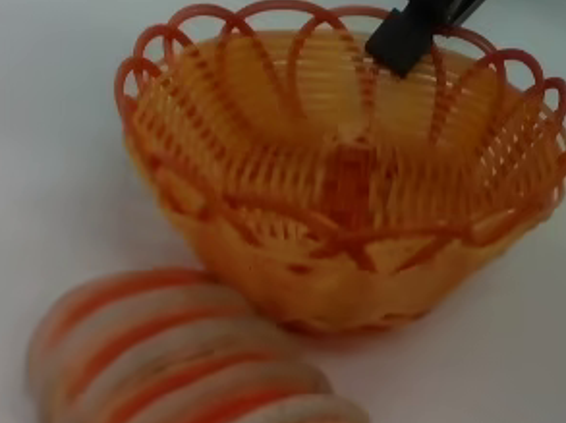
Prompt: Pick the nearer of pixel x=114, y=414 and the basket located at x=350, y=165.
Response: Pixel x=114, y=414.

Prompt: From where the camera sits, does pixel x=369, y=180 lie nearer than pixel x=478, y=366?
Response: No.

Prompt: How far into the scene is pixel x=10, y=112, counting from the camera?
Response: 42.2 cm.

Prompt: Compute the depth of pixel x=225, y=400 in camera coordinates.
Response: 26.4 cm.

